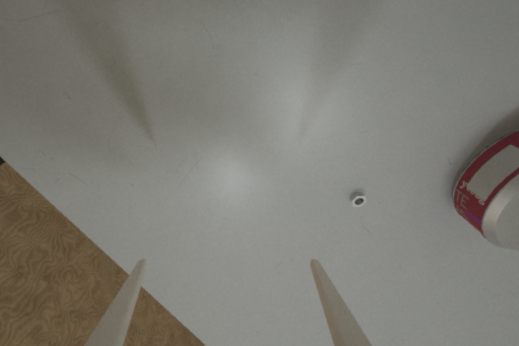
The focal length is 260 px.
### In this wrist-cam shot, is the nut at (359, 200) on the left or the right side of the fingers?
right

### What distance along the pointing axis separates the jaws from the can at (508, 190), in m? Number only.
0.032

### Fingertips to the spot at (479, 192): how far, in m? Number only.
0.165

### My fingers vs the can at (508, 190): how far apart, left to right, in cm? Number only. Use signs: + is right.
+16.2

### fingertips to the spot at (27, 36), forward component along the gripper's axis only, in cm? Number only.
6.3

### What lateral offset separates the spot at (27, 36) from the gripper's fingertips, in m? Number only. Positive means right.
-0.102

